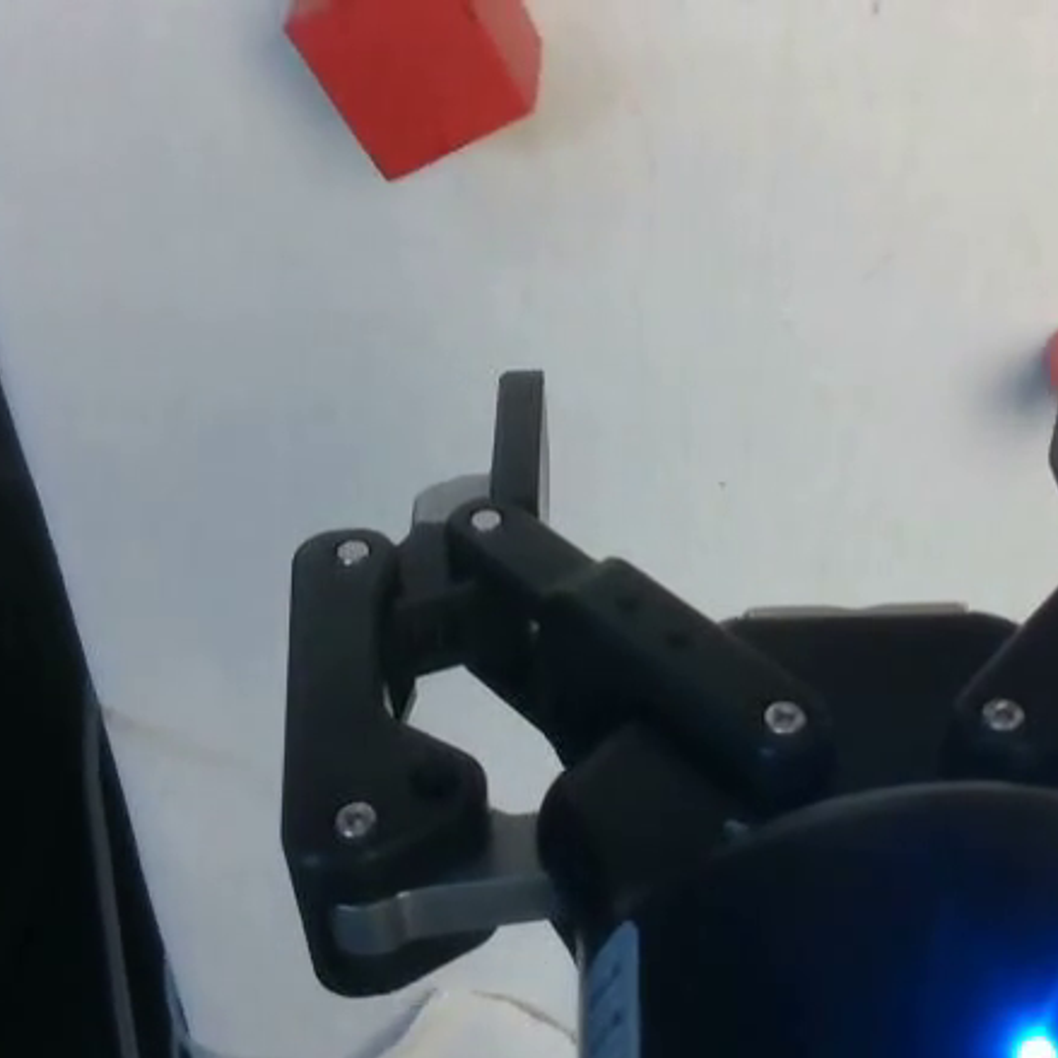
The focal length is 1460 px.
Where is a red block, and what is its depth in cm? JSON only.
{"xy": [413, 73], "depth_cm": 39.7}
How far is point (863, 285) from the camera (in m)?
0.496
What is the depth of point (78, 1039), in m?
1.092
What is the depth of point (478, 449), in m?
0.543
